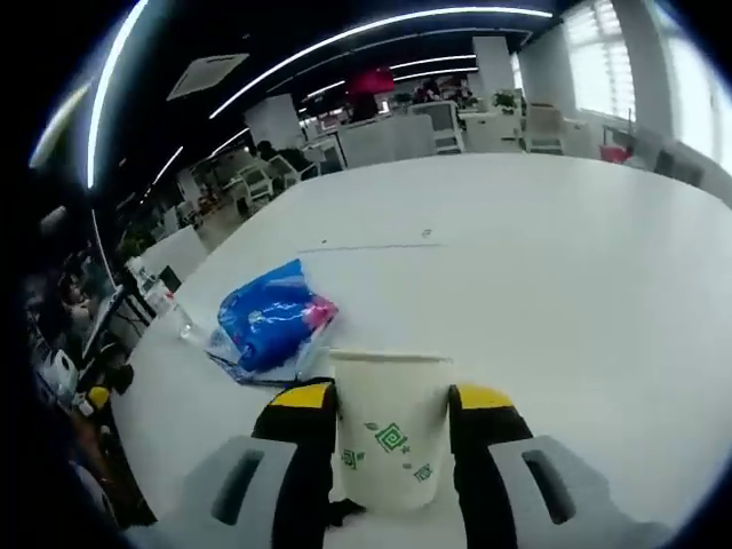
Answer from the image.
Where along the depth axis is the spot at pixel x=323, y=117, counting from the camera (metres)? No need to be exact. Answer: 3.66
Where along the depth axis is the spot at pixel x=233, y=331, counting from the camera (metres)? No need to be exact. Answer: 0.24
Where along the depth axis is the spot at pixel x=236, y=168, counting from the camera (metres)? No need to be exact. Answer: 3.78
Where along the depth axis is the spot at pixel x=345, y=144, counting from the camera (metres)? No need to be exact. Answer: 1.12
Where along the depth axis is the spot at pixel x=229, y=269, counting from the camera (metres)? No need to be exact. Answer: 0.51
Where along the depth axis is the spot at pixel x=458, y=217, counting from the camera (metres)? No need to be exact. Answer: 0.43
